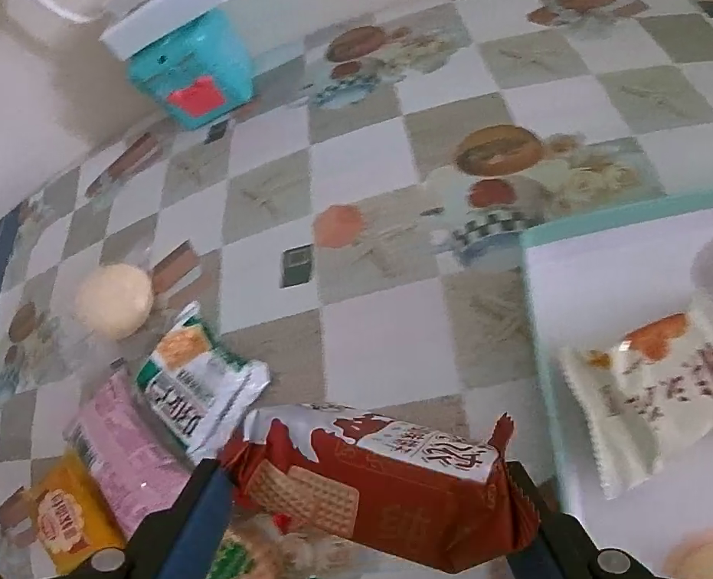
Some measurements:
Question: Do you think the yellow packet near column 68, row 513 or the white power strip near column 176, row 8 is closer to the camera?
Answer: yellow packet

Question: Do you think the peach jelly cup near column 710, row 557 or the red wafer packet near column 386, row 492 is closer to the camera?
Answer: red wafer packet

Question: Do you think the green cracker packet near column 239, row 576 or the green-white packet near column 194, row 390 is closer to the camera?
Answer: green cracker packet

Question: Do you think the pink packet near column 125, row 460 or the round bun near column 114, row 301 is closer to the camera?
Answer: pink packet

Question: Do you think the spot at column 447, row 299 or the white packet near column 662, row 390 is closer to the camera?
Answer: white packet near column 662, row 390

